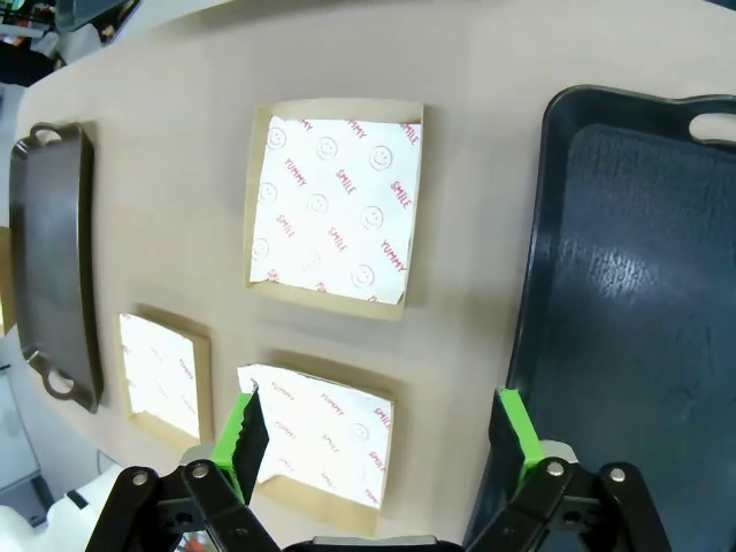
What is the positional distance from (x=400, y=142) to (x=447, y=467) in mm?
255

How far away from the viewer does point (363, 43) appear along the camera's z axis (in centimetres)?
28.1

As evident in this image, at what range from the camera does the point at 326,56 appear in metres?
0.294

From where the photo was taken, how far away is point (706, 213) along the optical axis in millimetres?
209

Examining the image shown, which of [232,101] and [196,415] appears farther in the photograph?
[196,415]

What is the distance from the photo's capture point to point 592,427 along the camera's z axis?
259 millimetres

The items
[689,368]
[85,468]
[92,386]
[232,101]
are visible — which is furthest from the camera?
[85,468]

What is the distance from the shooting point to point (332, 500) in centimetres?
36.0

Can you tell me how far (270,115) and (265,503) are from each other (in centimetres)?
38.5

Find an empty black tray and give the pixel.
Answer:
(644, 288)

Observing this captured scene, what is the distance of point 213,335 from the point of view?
1.257 ft

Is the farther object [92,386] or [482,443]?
[92,386]

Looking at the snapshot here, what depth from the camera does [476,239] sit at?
278mm

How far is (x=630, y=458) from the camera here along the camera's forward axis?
9.88 inches

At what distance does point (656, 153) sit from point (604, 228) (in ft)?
0.210

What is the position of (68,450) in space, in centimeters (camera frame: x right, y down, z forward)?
(-222.0, 121.9, 235.1)

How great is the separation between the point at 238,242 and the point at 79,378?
1.305ft

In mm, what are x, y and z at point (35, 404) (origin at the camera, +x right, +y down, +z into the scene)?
(-2671, 951, 2484)
